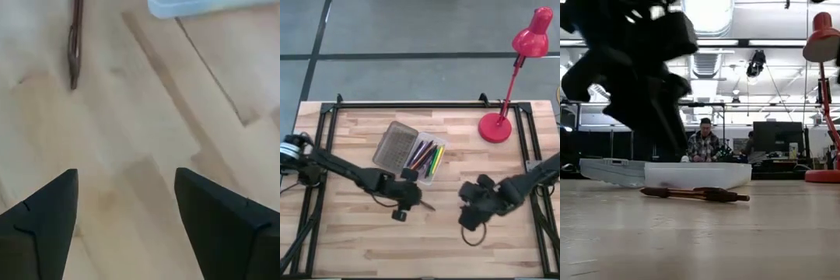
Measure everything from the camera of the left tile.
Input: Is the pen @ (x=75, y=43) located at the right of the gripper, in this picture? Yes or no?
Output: No.
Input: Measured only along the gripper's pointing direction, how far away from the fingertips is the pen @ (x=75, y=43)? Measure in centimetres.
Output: 17.1 cm along the approach axis.
